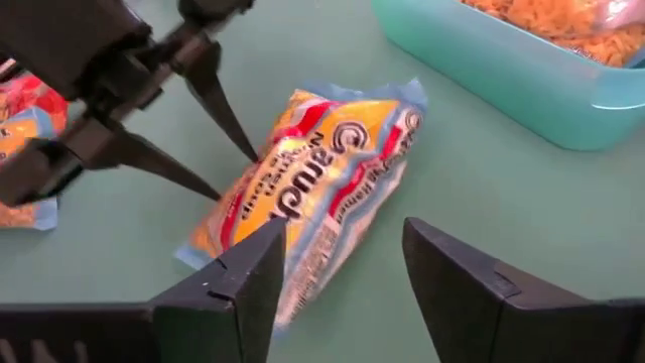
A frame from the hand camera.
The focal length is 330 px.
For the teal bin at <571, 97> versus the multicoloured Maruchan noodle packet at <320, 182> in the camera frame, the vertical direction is up.
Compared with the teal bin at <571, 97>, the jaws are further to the left in the image.
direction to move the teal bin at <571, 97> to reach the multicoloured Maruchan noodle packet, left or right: left
